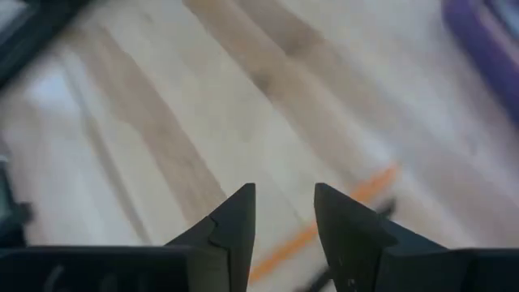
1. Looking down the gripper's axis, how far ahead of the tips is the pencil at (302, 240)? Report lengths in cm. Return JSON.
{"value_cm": 8.5}
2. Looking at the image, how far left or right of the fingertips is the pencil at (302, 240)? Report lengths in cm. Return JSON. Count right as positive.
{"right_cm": 2.4}
